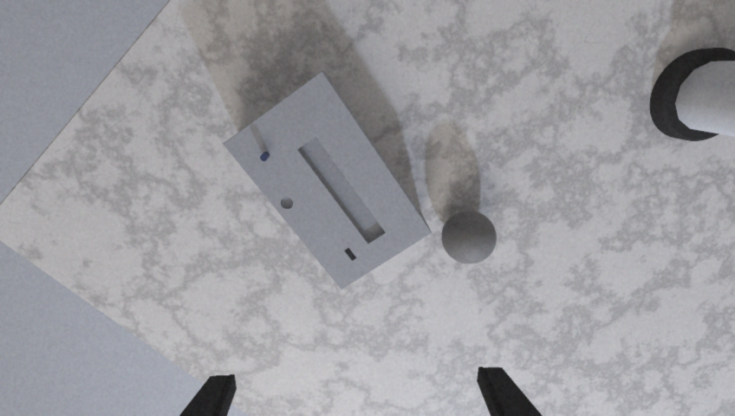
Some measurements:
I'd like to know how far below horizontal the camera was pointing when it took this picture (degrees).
approx. 71 deg
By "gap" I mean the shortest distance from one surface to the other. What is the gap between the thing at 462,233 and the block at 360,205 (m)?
approx. 0.020 meters
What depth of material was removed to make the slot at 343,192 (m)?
approx. 0.006 meters
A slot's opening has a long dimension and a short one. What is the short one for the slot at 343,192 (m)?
approx. 0.021 meters
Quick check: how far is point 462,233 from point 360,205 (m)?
approx. 0.106 meters
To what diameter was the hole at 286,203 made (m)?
approx. 0.012 meters
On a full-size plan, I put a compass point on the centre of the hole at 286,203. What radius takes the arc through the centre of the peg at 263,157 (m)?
approx. 0.048 meters
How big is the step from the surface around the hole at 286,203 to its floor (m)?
approx. 0.004 meters
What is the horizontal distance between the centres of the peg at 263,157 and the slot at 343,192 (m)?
approx. 0.077 meters
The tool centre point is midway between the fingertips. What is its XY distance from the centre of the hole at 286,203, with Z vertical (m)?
approx. 0.062 meters
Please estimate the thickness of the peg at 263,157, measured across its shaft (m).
approx. 0.006 meters
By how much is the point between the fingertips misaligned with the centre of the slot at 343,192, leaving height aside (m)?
approx. 0.009 meters
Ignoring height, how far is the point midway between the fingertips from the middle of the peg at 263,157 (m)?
approx. 0.086 meters
